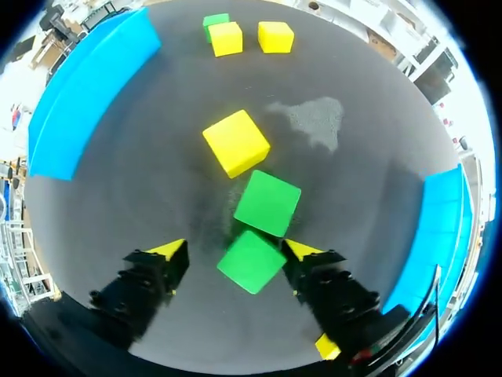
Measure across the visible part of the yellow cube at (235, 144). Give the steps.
Real size: about 2.9 cm
Edges: (216, 156), (259, 129)
Size in pixels = sqrt((259 - 216)^2 + (156 - 129)^2) = 51 px
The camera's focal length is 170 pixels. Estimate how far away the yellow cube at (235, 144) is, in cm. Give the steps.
Distance = focal length * real size / size in pixels = 170 * 2.9 / 51 = 9.7 cm
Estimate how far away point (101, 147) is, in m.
0.13
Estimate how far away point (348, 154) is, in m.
0.12
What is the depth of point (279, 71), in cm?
13.0
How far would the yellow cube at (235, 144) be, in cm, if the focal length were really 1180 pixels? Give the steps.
Distance = focal length * real size / size in pixels = 1180 * 2.9 / 51 = 67.1 cm
